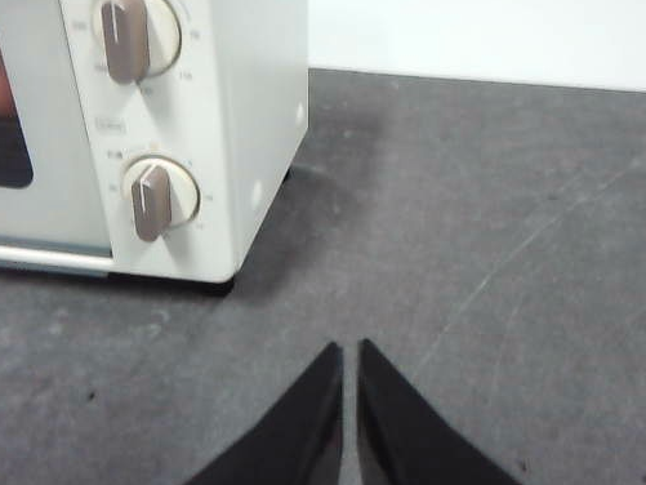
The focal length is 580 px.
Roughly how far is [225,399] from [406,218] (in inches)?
7.60

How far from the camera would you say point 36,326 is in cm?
31.1

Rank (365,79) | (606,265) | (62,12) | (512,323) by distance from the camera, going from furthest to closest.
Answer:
(365,79)
(606,265)
(512,323)
(62,12)

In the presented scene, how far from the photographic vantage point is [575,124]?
565 mm

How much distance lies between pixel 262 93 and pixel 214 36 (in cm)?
7.5

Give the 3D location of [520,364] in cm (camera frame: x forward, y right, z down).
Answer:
(29.5, 10.0, 6.2)

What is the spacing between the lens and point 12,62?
0.842ft

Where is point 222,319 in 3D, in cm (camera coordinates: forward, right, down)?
(31.8, -5.4, 4.1)

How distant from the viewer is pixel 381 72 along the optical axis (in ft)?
2.21

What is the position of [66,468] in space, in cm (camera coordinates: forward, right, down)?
(24.3, -10.3, 9.1)

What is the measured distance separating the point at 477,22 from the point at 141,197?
1.633ft

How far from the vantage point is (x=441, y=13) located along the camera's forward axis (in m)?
0.63

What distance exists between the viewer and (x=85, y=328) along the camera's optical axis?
1.019 ft

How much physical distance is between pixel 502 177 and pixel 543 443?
0.843 ft

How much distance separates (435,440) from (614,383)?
245 millimetres

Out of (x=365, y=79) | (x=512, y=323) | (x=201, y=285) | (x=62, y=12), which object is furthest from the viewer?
(x=365, y=79)

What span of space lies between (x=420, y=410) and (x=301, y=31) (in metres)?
0.34

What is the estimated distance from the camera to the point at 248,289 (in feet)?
1.11

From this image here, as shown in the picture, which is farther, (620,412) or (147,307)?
(147,307)

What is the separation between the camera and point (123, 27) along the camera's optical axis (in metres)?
0.22

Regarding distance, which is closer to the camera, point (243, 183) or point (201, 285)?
point (243, 183)

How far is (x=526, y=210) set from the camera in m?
0.42

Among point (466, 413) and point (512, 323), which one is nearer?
point (466, 413)
